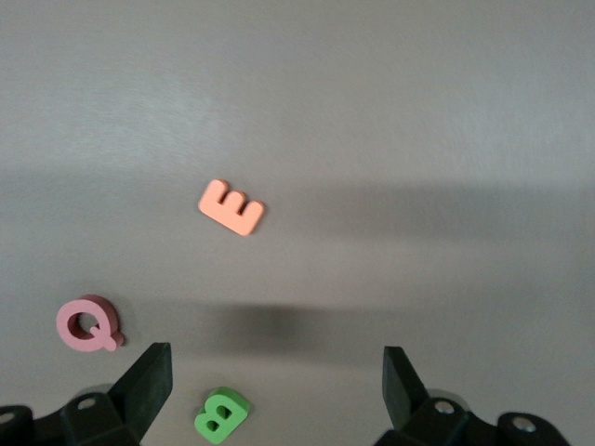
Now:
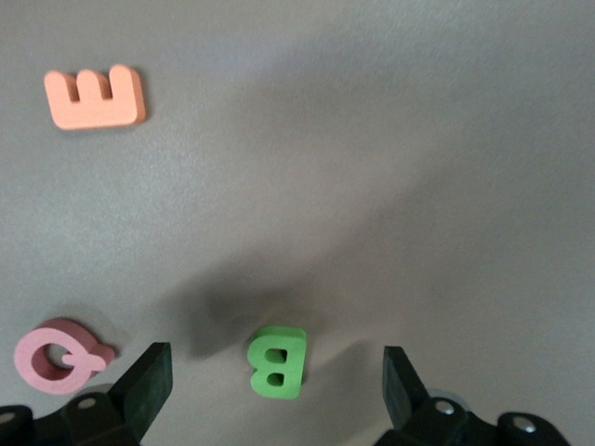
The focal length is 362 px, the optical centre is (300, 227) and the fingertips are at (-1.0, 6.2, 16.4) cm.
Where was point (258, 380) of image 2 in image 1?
[201, 419]
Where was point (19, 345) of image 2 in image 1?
[65, 304]
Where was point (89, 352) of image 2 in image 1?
[111, 333]
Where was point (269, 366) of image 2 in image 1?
[214, 415]
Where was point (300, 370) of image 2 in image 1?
[231, 430]
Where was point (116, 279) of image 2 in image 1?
[160, 293]
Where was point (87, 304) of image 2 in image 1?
[128, 299]
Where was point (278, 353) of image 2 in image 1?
[225, 411]
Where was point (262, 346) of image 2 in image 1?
[219, 401]
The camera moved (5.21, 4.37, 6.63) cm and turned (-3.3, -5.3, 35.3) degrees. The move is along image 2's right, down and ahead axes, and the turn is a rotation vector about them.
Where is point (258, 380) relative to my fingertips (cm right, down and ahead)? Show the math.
In image 1: (201, 419)
Lens distortion: small
Corrected for the turn = (201, 419) rotated by (3.3, 5.3, -35.3) degrees = (354, 404)
Shift in x = 354 - 258 = 96 px
Pixels from centre = 354 - 300 = 54 px
Depth = (focal length · move right - pixels from centre · move ahead) / shift = (362 · 5.21 - 54 · 6.63) / 96 = (1886.02 - 358.02) / 96 = 1528 / 96 = 15.9 cm
Right of the camera = (x - centre x) · depth / focal length = (258 - 300) · 15.9 / 362 = -1.8 cm
Down from the camera = (y - centre y) · depth / focal length = (380 - 227) · 15.9 / 362 = 6.7 cm
From the fingertips = (right, down, depth) - fingertips = (-1.8, 6.7, 15.9) - (-1.0, 6.2, 16.4) = (-0.8, 0.5, -0.5) cm
Is that point where the fingertips would close? yes
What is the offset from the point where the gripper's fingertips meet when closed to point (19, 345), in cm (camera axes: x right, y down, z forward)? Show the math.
In image 1: (65, 304)
Lens distortion: small
Corrected for the turn = (65, 304) rotated by (3.3, 5.3, -35.3) degrees = (186, 385)
Shift in x = 186 - 19 = 167 px
Pixels from centre = 186 - 300 = -114 px
Depth = (focal length · move right - pixels from centre · move ahead) / shift = (362 · 5.21 - (-114) · 6.63) / 167 = (1886.02 - (-755.82)) / 167 = 2641.84 / 167 = 15.8 cm
Right of the camera ≈ -12.4 cm
Down from the camera ≈ 5.3 cm
From the fingertips = (right, down, depth) - fingertips = (-12.4, 5.3, 15.8) - (-1.0, 6.2, 16.4) = (-11.4, -0.9, -0.6) cm
Is that point where the fingertips would close? no
